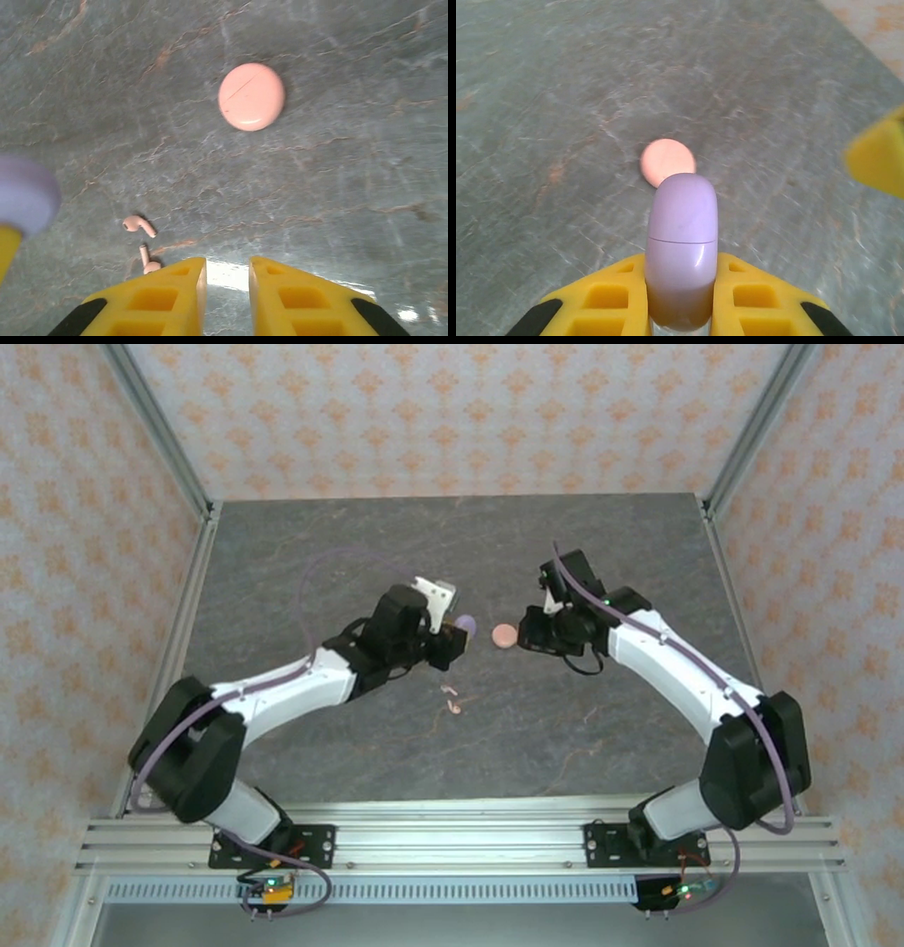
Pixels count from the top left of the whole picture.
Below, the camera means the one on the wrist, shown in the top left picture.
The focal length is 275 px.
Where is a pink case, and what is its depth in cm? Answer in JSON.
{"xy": [251, 96], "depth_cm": 19.7}
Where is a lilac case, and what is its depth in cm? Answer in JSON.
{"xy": [24, 192], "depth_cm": 11.8}
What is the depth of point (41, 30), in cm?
29.9
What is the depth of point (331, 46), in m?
0.195
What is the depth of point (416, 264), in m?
0.184
